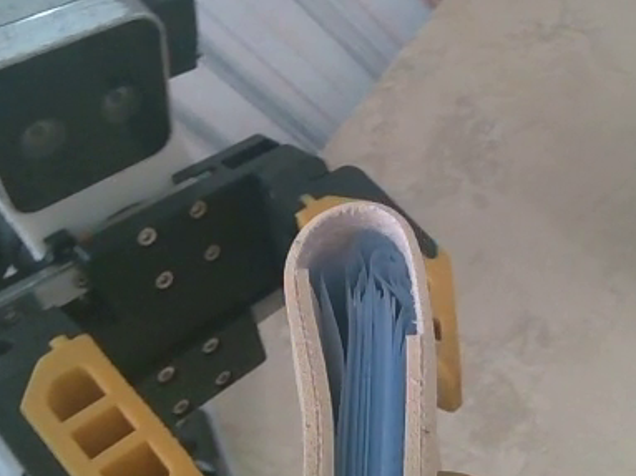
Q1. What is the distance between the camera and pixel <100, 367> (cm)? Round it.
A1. 14 cm

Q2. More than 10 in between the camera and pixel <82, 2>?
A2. no

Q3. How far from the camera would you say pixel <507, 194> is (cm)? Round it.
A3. 47 cm

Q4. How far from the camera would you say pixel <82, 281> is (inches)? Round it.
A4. 7 in

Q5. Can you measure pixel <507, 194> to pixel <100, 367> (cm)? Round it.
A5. 38 cm

